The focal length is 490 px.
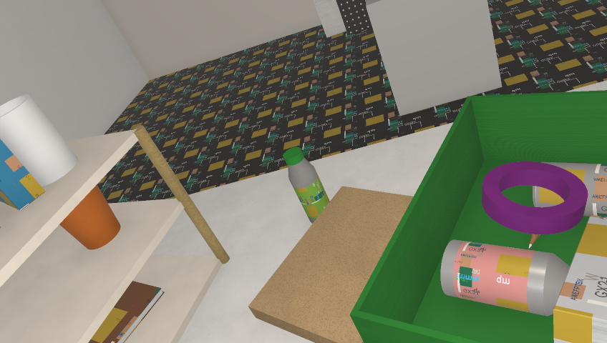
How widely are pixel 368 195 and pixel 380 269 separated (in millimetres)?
264

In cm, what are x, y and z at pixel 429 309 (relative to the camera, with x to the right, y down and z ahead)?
(15.4, 17.0, 60.4)

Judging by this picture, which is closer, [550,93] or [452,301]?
[452,301]

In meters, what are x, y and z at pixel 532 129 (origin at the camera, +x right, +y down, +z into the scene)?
(0.328, -0.060, 0.704)

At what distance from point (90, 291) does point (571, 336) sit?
56.2cm

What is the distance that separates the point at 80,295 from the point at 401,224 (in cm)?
43.1

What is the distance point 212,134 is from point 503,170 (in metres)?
2.266

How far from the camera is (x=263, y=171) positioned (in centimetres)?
222.4

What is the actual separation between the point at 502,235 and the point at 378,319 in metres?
0.266

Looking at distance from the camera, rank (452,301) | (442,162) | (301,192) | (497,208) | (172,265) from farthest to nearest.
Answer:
(172,265) → (301,192) → (442,162) → (452,301) → (497,208)

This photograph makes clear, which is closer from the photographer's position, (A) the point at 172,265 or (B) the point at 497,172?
(B) the point at 497,172

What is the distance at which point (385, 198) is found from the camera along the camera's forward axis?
0.761m

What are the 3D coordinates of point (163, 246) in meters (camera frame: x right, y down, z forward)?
(-0.266, 0.142, 0.936)

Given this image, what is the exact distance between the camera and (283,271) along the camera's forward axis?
71.7 cm

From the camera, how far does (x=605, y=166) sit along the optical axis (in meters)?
0.592

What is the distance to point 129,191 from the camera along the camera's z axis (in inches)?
100.70

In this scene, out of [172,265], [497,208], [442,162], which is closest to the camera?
[497,208]

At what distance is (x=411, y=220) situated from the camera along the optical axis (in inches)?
22.89

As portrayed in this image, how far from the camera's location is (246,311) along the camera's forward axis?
72.1cm

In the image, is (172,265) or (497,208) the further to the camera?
(172,265)

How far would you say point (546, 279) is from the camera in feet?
1.663

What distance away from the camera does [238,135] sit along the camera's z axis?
8.562 ft

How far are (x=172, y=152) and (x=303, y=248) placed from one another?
2150 millimetres
